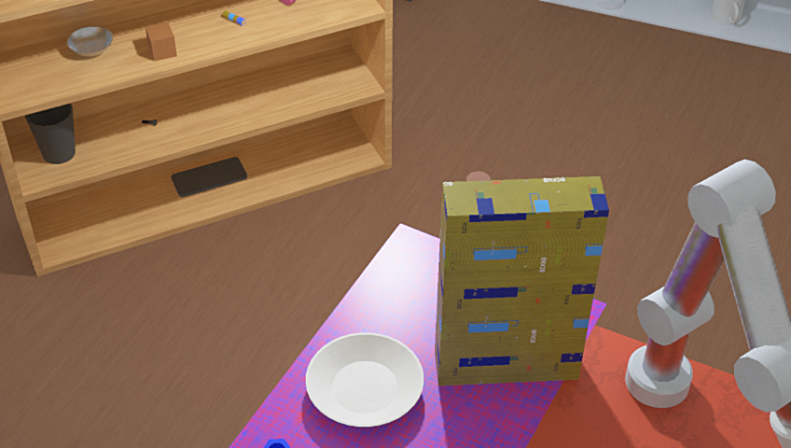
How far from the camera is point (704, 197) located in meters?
1.300

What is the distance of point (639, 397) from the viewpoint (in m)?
1.561

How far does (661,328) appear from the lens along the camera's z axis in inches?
57.76

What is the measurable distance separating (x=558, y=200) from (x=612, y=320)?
1134 mm

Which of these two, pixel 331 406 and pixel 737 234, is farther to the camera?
pixel 331 406

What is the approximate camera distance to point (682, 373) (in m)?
1.558

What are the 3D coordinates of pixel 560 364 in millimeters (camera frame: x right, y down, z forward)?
(209, 178, 1568)

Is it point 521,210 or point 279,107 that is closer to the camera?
point 521,210

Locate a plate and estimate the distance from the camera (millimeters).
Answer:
[365, 379], 1587 millimeters

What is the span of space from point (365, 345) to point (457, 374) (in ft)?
0.426

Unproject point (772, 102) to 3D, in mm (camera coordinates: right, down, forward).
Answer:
(902, -291, 2959)

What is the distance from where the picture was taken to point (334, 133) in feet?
9.331

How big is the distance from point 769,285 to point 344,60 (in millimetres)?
1586

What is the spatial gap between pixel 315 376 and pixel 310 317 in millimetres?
900

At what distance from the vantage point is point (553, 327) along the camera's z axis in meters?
1.515

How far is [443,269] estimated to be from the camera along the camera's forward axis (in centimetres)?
143.7

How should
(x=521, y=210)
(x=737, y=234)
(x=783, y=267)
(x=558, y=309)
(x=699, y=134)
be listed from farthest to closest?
1. (x=699, y=134)
2. (x=783, y=267)
3. (x=558, y=309)
4. (x=521, y=210)
5. (x=737, y=234)

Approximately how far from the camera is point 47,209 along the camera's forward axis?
104.74 inches
